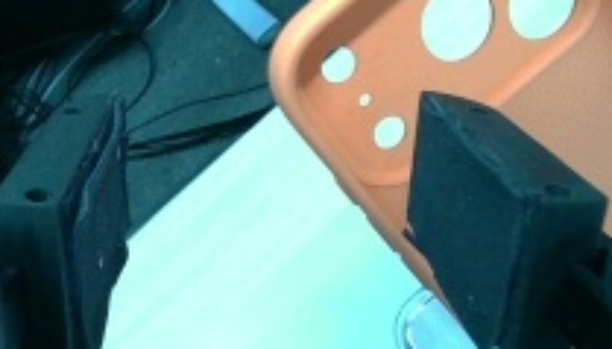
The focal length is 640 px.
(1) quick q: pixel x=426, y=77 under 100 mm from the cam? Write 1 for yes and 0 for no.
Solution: 0
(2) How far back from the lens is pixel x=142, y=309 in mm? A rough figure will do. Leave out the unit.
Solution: 320
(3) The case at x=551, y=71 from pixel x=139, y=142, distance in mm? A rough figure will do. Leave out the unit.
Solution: 1307
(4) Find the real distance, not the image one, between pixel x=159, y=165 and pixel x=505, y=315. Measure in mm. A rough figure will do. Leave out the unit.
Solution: 1284
